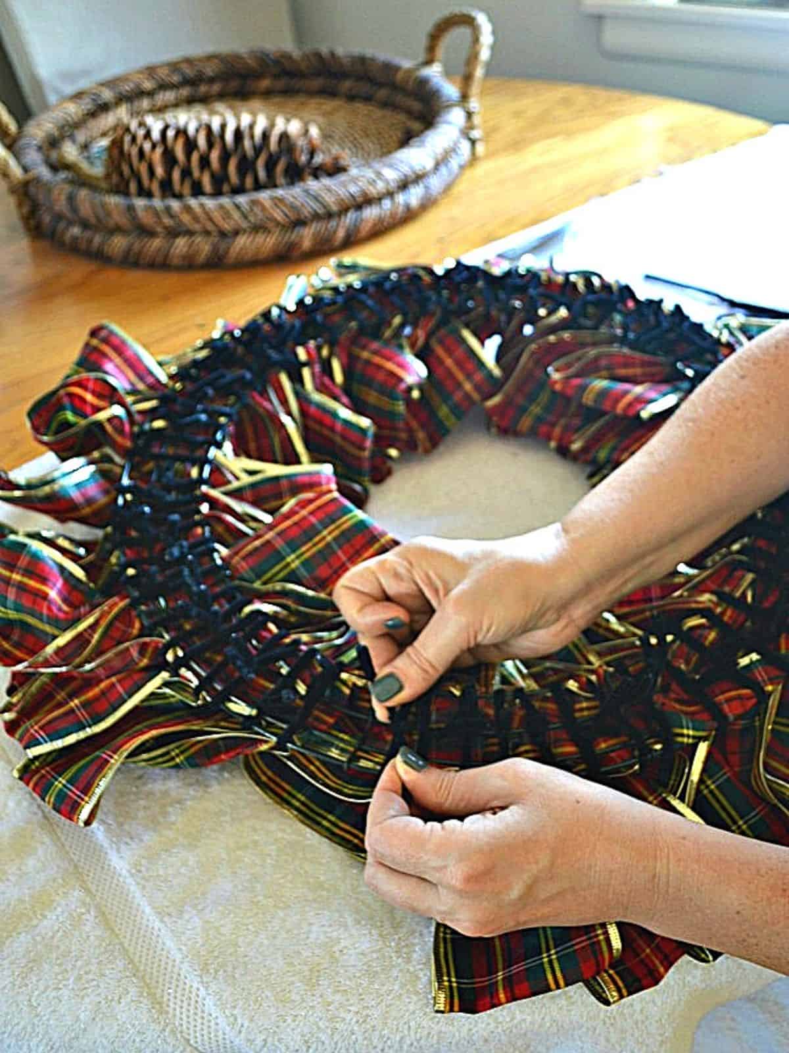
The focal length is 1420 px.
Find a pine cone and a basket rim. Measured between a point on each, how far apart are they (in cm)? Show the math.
Pine cone: at (215, 155), depth: about 119.5 cm
Basket rim: at (250, 200), depth: about 113.3 cm
Gap in the image plane: about 6.4 cm
Depth gap = 119.5 - 113.3 = 6.2 cm
Distance = sqrt(gap in the image plane^2 + depth gap^2) = sqrt(6.4^2 + 6.2^2) = 8.9 cm
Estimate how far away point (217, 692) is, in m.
0.754
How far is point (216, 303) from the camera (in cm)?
111.8
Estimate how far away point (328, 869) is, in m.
0.734
